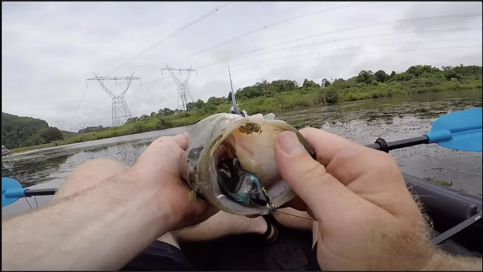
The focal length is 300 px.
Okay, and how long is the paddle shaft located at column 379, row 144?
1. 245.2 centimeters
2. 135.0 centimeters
2
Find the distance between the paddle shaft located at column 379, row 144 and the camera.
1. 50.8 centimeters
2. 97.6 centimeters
2
